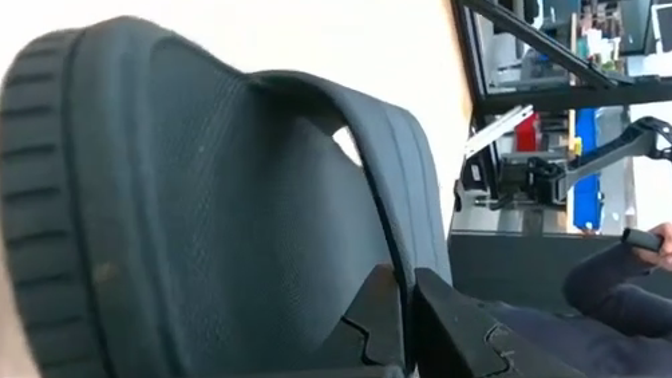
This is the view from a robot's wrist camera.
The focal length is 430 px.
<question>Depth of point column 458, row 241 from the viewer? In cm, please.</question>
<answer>253.1 cm</answer>
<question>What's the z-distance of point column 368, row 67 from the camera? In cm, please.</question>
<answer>40.4 cm</answer>
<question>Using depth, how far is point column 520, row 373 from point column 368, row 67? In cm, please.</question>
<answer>37.4 cm</answer>
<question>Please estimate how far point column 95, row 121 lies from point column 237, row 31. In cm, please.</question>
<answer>18.9 cm</answer>
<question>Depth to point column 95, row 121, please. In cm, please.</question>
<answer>8.1 cm</answer>
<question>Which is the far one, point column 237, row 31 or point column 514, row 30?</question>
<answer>point column 514, row 30</answer>
